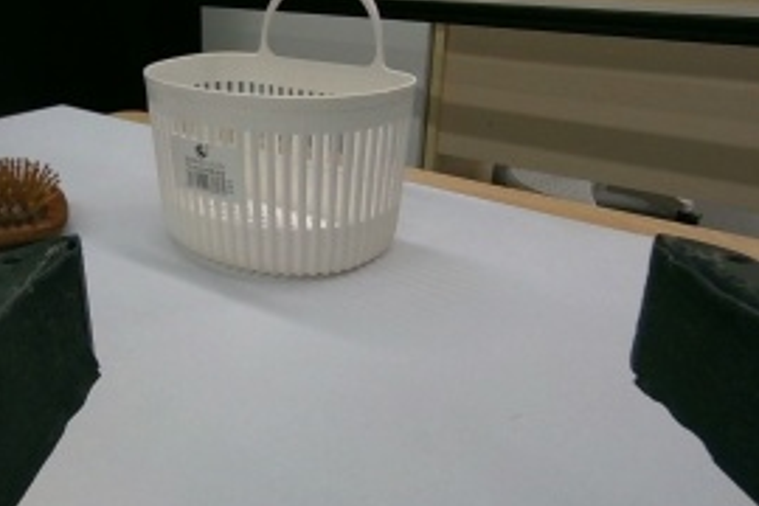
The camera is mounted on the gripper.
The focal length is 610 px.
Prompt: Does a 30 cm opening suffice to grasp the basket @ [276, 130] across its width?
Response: yes

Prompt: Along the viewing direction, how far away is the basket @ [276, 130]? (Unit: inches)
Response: 11.6

